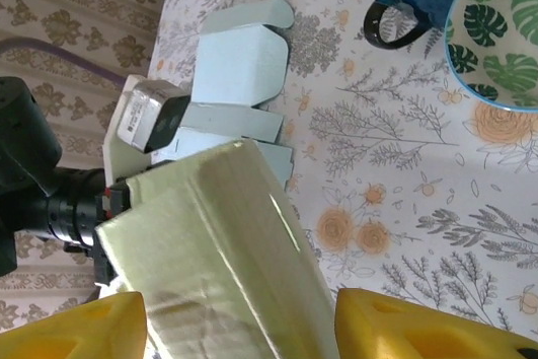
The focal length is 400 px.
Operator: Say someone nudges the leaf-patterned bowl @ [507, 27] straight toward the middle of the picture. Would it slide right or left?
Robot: Left.
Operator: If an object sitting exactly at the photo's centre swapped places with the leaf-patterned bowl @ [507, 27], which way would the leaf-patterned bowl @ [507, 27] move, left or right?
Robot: Left.
